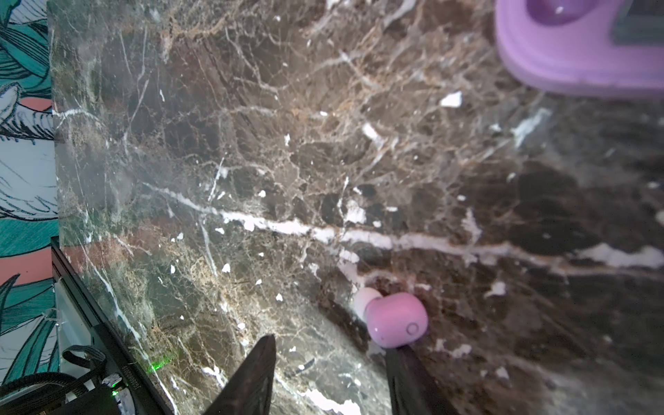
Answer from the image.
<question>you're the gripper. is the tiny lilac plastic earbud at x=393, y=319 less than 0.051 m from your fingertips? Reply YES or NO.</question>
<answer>YES.</answer>
